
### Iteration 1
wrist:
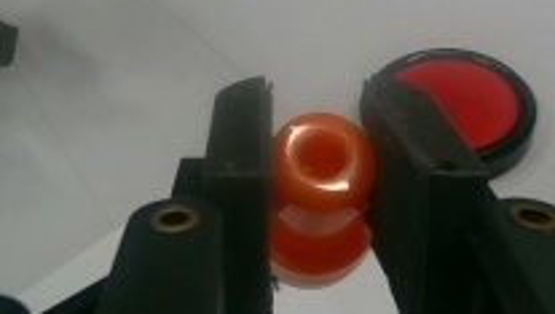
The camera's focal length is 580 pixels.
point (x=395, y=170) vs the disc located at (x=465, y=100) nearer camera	Point (x=395, y=170).
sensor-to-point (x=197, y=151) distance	26.2 cm.
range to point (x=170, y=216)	7.1 cm.

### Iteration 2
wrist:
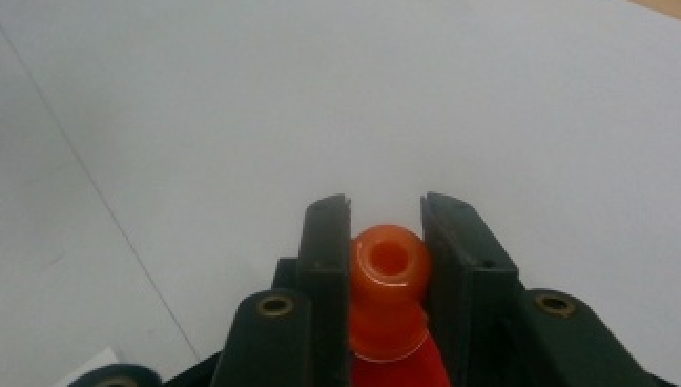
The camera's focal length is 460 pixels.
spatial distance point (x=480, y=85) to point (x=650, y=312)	12.3 cm.
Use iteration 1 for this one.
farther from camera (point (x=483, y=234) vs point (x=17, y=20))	Point (x=17, y=20).
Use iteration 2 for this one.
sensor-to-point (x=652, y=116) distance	20.1 cm.

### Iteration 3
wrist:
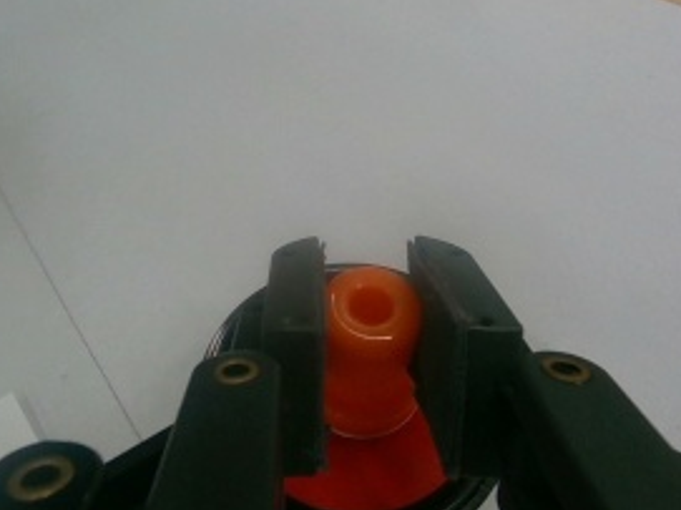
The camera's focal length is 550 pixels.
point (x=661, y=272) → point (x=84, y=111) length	20.4 cm.
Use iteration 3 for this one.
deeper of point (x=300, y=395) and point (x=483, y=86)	Point (x=483, y=86).

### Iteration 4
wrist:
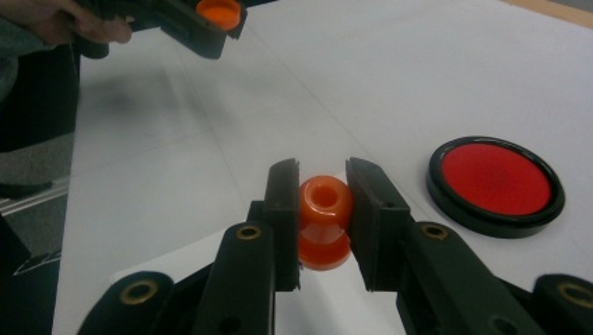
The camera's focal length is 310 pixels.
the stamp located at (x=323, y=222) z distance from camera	8.1 cm.

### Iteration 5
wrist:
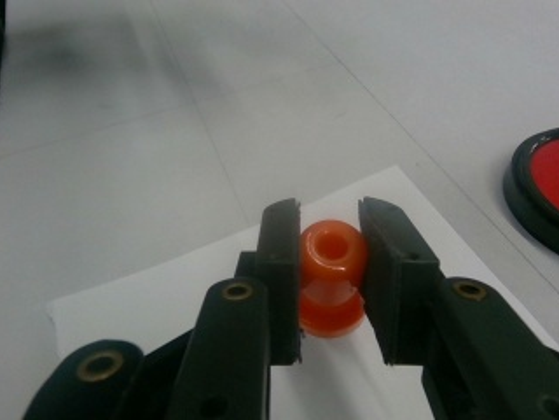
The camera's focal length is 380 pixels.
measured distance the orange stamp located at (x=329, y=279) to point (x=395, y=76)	17.6 cm.
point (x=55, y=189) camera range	18.2 cm.
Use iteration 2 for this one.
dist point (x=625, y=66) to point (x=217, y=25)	21.7 cm.

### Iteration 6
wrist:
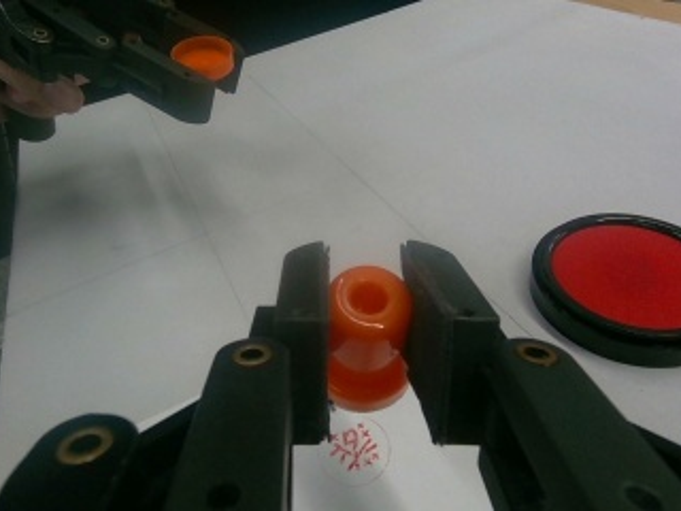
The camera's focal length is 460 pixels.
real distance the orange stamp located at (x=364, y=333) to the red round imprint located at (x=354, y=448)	8.9 cm.
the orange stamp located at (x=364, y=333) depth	8.1 cm.
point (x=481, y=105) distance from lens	31.2 cm.
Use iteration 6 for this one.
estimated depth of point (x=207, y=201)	27.4 cm.
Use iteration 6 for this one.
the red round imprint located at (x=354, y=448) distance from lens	15.4 cm.
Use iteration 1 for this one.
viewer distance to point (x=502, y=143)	21.8 cm.
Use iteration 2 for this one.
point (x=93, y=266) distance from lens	16.0 cm.
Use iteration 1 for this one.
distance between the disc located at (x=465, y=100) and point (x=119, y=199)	15.0 cm.
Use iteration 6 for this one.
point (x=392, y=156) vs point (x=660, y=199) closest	Point (x=660, y=199).
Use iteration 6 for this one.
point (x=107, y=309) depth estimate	21.8 cm.
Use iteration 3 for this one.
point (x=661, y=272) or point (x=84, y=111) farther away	Point (x=84, y=111).
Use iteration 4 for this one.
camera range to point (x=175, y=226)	18.3 cm.
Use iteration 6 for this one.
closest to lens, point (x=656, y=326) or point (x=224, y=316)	Point (x=656, y=326).
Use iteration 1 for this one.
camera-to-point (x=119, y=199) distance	25.1 cm.
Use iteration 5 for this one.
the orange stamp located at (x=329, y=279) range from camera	8.2 cm.
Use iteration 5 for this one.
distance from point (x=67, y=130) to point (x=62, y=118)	1.3 cm.
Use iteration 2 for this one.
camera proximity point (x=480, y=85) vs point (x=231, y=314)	Point (x=231, y=314).
